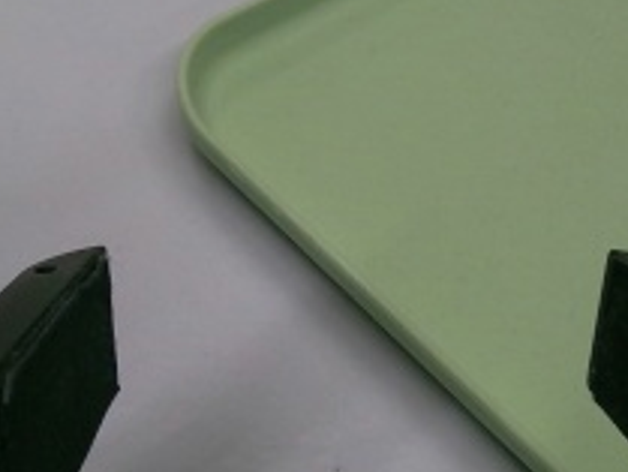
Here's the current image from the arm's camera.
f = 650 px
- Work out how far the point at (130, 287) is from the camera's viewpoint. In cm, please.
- about 15.8 centimetres
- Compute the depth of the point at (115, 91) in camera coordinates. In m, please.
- about 0.190 metres
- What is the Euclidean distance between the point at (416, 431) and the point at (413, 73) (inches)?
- about 4.6 inches
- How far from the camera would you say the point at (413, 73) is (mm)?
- about 216 millimetres
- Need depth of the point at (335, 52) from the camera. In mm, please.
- about 213 millimetres
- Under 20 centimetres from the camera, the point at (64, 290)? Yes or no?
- yes
